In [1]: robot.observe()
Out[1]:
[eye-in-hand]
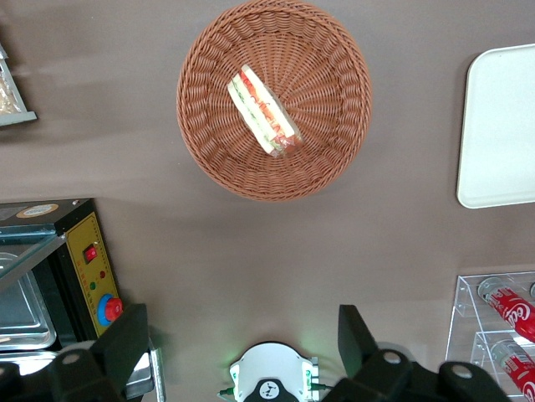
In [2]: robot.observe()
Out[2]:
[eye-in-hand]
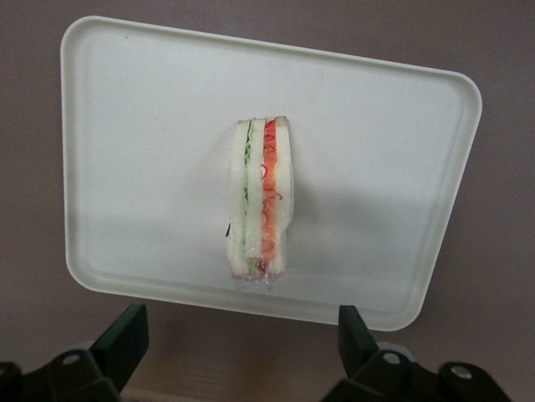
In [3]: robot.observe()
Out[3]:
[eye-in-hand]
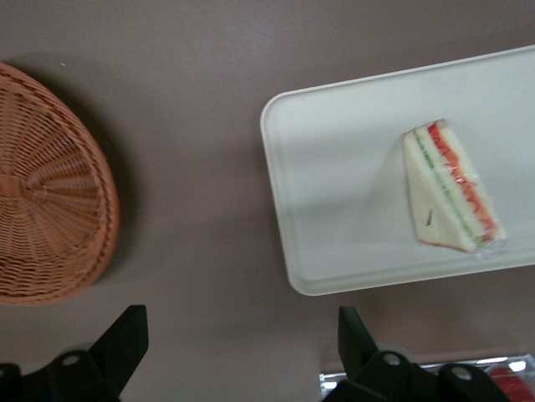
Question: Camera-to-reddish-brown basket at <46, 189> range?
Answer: around 39.3 cm

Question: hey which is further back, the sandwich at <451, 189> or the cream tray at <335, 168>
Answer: the cream tray

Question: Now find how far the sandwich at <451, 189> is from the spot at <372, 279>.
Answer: around 17.0 cm

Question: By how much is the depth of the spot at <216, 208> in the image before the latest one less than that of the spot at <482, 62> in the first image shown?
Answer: 17.9 cm

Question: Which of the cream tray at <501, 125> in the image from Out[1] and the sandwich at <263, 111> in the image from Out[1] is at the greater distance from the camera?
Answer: the cream tray

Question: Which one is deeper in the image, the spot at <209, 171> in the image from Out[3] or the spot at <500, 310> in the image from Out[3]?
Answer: the spot at <500, 310> in the image from Out[3]

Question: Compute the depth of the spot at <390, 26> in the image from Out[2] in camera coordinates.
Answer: around 27.9 cm

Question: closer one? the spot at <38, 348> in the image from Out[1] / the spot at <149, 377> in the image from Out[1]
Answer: the spot at <38, 348> in the image from Out[1]

